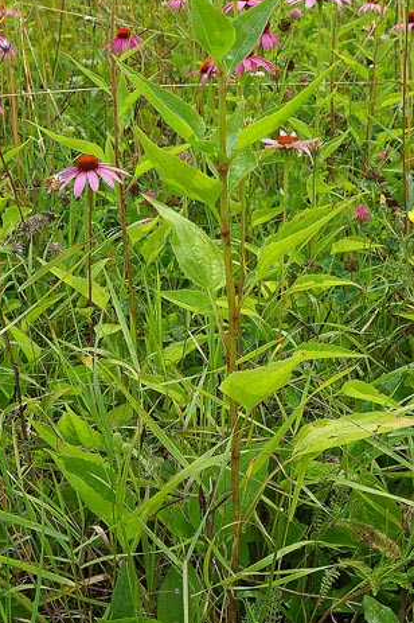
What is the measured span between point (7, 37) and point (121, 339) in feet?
2.96

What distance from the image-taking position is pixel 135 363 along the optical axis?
0.93 m

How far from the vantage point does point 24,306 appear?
1327mm

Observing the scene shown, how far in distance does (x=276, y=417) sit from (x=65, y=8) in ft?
5.16

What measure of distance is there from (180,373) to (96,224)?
488 mm

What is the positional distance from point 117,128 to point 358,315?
44cm

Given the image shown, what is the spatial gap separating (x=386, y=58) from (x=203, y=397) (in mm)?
1303

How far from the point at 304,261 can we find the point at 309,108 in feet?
2.30

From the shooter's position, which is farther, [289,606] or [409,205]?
[409,205]

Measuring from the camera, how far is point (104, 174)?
3.74 feet

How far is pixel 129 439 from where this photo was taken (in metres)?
1.01

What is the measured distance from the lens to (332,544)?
90 cm

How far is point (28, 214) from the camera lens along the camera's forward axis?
52.7 inches

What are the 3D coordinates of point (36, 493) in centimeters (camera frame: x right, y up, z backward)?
(-19, -20, -97)

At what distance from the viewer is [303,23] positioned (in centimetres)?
202

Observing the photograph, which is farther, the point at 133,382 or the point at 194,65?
the point at 194,65

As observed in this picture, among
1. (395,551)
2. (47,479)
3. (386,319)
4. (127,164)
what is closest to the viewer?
(395,551)

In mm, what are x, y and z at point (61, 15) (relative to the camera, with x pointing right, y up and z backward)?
(-374, 758, -2182)

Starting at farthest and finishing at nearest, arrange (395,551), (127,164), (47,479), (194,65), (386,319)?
1. (194,65)
2. (127,164)
3. (386,319)
4. (47,479)
5. (395,551)

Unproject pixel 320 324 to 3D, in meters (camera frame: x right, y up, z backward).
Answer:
(0.15, -0.02, -1.10)

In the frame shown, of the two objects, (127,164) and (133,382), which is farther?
(127,164)

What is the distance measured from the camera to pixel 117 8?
82.3 inches

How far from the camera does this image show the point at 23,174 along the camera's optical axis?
1644 mm
